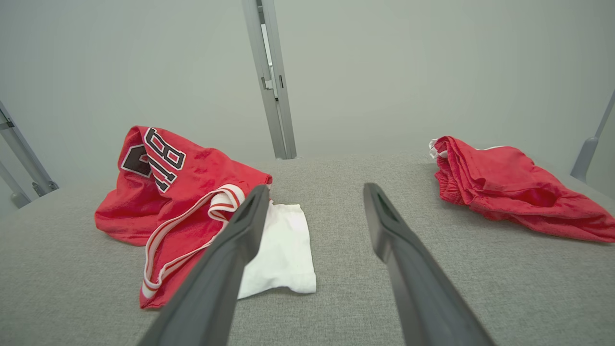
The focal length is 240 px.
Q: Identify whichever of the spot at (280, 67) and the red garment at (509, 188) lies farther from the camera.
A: spot at (280, 67)
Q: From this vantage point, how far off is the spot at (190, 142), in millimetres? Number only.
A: 347
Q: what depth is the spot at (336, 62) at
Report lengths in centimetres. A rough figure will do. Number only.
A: 66
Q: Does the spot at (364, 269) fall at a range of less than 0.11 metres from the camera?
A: no
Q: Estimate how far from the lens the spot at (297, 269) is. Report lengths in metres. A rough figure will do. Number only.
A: 0.23
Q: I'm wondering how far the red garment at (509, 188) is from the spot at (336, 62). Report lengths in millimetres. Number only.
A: 544
